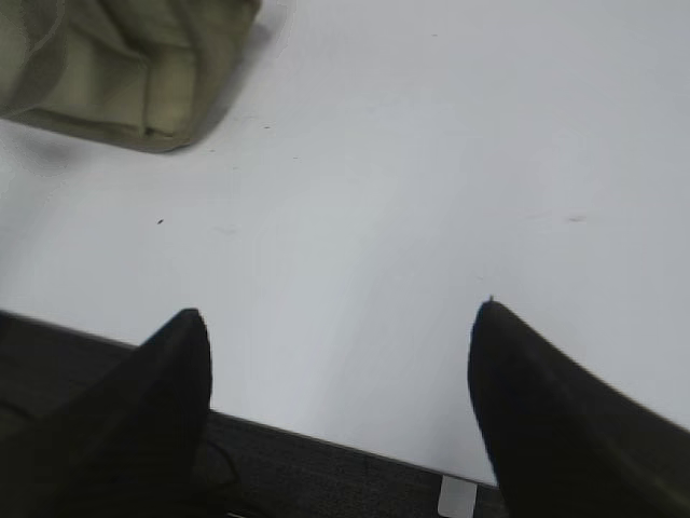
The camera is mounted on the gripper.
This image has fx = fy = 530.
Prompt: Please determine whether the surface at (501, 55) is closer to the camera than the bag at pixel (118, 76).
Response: no

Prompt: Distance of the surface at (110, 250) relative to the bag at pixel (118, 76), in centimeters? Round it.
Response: 12 cm

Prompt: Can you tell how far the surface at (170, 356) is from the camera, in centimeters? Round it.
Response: 10 cm

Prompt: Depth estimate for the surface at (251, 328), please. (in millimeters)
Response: 324 mm

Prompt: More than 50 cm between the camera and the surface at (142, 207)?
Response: no

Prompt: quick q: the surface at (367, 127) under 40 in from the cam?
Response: yes

